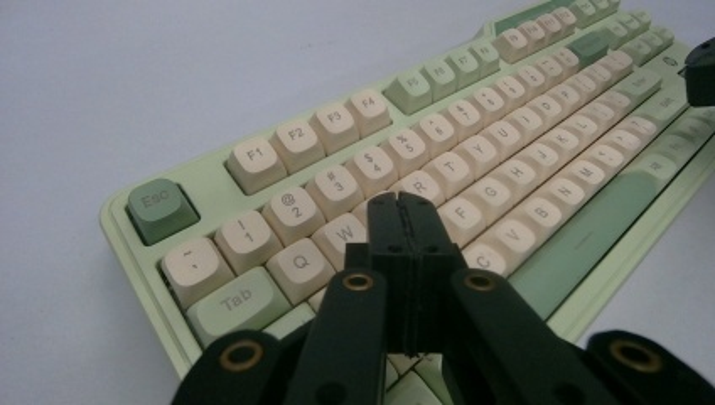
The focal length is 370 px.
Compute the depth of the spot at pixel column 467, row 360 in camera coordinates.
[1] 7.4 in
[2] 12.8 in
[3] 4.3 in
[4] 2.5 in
[4] 2.5 in
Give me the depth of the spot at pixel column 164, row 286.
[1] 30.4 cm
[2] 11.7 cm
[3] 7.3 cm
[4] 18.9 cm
[2] 11.7 cm
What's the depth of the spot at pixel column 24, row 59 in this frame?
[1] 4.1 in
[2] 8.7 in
[2] 8.7 in
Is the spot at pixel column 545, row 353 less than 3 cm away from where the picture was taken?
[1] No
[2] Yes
[1] No
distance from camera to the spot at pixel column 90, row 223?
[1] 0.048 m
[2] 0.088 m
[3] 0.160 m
[3] 0.160 m
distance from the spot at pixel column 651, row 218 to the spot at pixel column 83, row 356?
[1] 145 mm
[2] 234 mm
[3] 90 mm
[2] 234 mm
